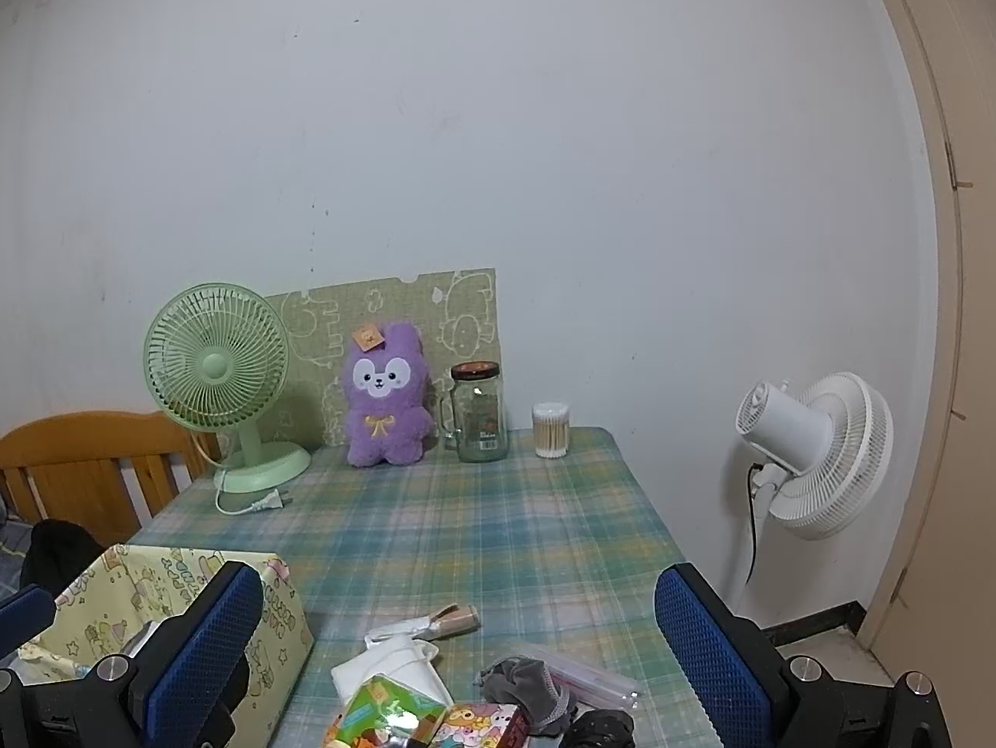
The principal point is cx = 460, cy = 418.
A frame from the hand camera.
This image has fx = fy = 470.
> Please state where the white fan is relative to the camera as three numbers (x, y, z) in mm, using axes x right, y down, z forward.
(583, 16, 582)
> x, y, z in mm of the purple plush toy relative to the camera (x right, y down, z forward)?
(-108, -16, 713)
